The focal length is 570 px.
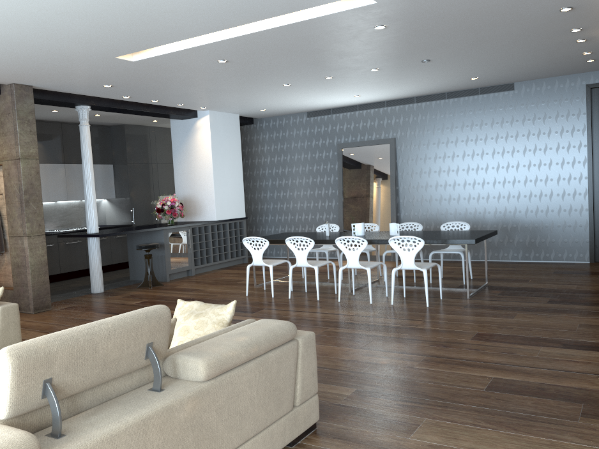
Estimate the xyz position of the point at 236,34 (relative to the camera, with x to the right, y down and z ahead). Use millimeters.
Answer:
(-632, -1911, 5685)

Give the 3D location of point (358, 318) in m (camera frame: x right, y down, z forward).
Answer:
(0.64, 1.02, 6.15)

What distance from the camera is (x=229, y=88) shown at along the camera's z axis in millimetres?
8462

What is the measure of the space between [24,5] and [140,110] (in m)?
5.04

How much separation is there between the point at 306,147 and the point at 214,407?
938 cm

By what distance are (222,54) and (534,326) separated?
4.35 m

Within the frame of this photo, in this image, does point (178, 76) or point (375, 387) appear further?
point (178, 76)

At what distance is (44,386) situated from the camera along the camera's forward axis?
202cm

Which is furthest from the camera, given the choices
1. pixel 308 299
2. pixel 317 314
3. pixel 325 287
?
pixel 325 287

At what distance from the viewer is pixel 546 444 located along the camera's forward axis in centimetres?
304

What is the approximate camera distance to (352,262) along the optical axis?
697 cm

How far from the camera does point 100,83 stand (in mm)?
7581

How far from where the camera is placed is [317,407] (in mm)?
3354

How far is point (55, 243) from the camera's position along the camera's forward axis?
33.6ft

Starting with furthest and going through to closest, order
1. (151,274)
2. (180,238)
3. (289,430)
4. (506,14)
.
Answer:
(180,238)
(151,274)
(506,14)
(289,430)

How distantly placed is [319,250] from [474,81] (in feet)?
12.0

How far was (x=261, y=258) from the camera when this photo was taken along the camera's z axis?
7660mm

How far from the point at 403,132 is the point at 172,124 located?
4.42 meters

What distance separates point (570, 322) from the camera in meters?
5.50

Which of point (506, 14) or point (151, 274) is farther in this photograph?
point (151, 274)

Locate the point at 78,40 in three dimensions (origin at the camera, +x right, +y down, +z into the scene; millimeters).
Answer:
(-2153, -1789, 5483)

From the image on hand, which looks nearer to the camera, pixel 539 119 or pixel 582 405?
pixel 582 405

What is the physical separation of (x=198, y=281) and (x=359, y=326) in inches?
167
